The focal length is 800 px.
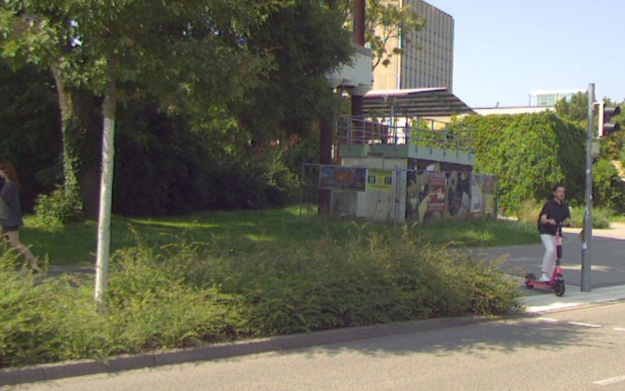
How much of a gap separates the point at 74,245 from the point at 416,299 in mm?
7826

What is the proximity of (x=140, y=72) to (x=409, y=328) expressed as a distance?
4186 mm

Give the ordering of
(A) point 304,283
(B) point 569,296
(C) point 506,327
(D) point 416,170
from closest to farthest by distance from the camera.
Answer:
(A) point 304,283
(C) point 506,327
(B) point 569,296
(D) point 416,170

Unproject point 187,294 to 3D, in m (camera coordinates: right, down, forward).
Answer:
(-1.29, 0.99, 8.39)

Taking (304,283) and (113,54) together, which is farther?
(304,283)

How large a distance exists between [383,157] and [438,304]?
15.1 meters

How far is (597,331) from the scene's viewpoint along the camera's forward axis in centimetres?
933

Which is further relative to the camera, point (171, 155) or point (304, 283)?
point (171, 155)

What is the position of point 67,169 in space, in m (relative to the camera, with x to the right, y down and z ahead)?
(-6.00, -0.62, 20.10)

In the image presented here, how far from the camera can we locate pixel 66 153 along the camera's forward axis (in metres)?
20.1

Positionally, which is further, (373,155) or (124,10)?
(373,155)

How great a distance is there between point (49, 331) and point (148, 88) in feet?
8.31

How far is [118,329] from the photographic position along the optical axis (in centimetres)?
757

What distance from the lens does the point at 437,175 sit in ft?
78.0

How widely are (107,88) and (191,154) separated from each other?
59.6 ft

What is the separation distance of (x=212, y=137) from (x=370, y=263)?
8324 mm

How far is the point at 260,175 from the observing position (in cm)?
3173

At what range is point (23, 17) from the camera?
26.6ft

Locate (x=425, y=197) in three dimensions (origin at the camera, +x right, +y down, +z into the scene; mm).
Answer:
(3640, 71, 25236)

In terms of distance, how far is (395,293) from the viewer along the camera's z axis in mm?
9628

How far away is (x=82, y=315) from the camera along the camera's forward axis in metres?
7.87

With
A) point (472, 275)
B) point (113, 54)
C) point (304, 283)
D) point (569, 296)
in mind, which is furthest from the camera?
point (569, 296)

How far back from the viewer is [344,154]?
25.7 meters
